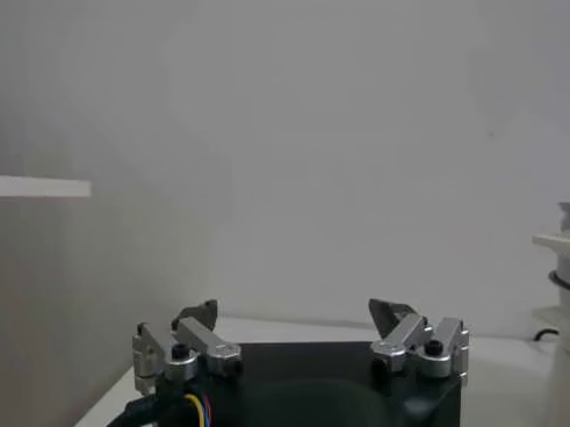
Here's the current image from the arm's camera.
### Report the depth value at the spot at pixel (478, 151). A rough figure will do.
61 cm or so.

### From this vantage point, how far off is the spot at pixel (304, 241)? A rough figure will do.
Estimated at 63 cm.

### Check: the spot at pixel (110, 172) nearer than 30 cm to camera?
No

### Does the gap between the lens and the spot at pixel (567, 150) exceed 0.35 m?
Yes

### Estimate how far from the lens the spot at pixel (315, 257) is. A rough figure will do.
About 63 cm.

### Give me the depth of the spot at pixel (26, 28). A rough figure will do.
Somewhere near 62 cm.

